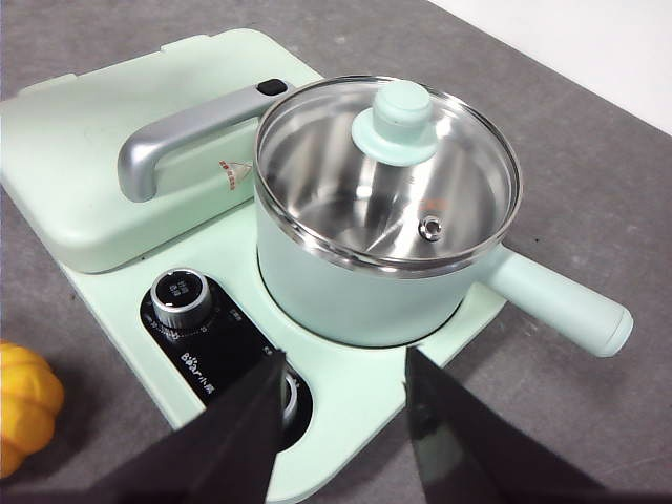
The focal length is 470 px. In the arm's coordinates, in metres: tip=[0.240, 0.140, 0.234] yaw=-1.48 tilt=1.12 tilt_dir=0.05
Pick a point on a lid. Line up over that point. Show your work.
Lid: at (391, 173)
Going straight down, the gripper lands: below the picture
Error right in the picture: about 0.031 m
Error up in the picture: about 0.151 m
Picture right, in the arm's axes = (cos(yaw), sin(yaw)) = (cos(-1.48), sin(-1.48)) = (0.091, -0.996)
Picture up, in the arm's axes = (-sin(yaw), cos(yaw)) = (0.996, 0.091)
Move = error right * picture right + error up * picture up = 0.031 * (0.091, -0.996) + 0.151 * (0.996, 0.091) = (0.153, -0.017) m
Goal = tip + move = (0.240, 0.140) + (0.153, -0.017) = (0.393, 0.123) m
Distance to move = sqrt(0.153^2 + (-0.017)^2) = 0.154 m
Already lined up (within 0.02 m)? 0.154 >= 0.02, so no
